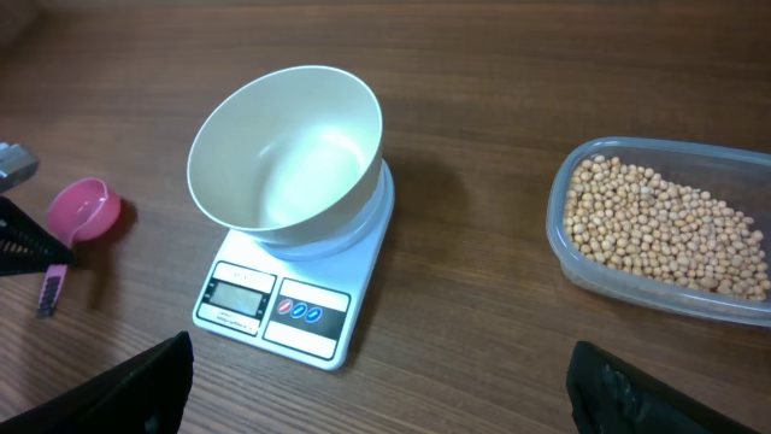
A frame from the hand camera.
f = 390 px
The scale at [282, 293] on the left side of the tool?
yes
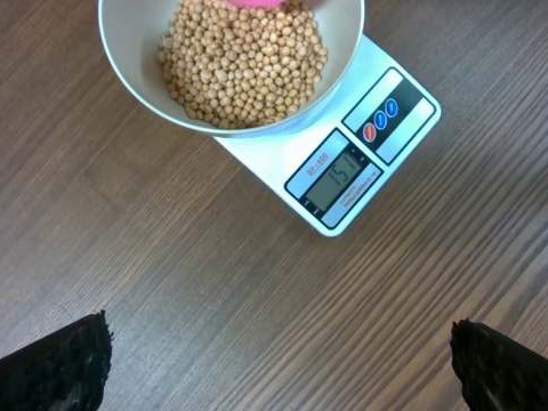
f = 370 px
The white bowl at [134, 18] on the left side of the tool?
yes
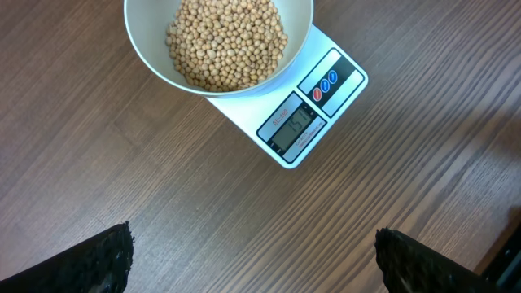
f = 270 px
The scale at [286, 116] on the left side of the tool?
no
